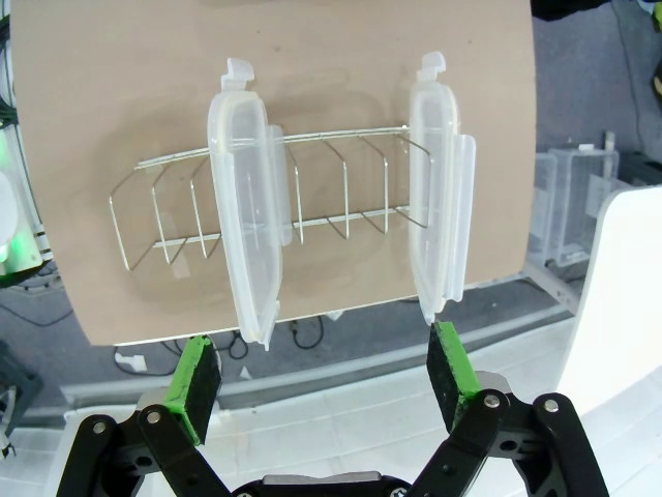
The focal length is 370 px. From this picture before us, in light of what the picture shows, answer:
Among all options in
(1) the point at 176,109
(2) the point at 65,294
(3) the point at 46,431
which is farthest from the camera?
(3) the point at 46,431

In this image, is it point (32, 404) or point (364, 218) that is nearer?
point (364, 218)

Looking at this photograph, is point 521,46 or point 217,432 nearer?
point 521,46

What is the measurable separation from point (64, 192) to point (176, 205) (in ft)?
0.436

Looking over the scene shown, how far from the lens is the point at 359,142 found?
0.376 m

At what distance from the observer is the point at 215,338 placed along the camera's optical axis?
148.8 centimetres

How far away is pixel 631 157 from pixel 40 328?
294.4 cm

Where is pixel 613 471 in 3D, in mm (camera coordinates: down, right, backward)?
(814, 1059, -935)

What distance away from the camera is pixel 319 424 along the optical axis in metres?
1.438

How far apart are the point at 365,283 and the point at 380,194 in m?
0.108

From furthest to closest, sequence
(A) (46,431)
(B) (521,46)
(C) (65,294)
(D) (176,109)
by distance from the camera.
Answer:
(A) (46,431), (C) (65,294), (B) (521,46), (D) (176,109)

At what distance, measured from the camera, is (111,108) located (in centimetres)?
30.9

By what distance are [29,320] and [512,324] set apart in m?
2.359

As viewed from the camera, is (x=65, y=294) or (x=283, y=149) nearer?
(x=283, y=149)

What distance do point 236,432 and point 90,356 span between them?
0.740 m

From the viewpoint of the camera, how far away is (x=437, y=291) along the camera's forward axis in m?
0.280

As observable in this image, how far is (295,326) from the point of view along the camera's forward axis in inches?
60.79

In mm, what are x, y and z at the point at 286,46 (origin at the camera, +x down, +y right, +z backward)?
(-200, -44, -323)

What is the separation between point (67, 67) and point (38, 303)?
4.756ft

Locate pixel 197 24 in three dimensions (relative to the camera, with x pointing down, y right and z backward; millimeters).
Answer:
(-219, -128, -296)

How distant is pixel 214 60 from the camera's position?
315mm

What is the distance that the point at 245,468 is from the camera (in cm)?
124.5

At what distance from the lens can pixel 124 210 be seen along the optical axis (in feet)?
1.158
